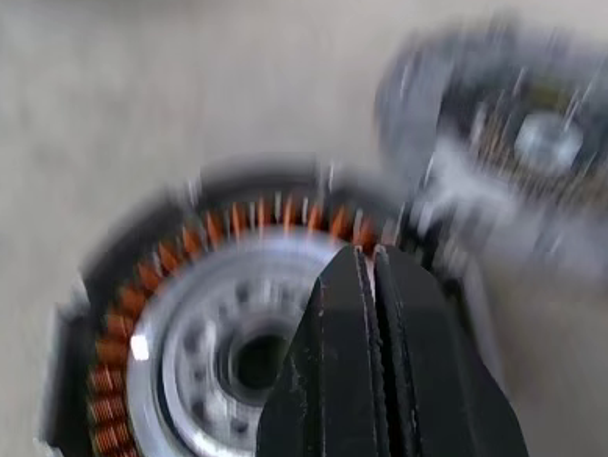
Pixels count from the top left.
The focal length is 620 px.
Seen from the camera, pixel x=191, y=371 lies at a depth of 0.12 m.
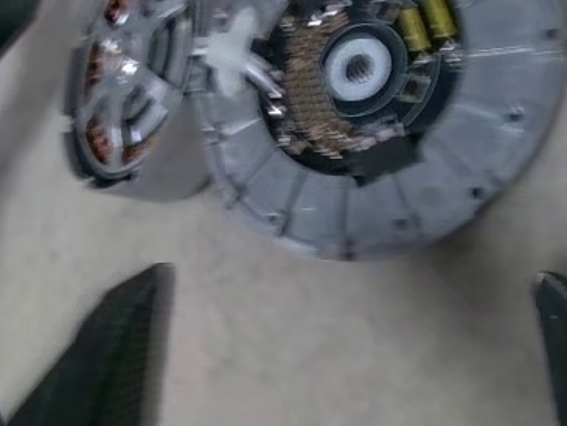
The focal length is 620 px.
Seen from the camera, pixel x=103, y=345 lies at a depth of 0.08 m.
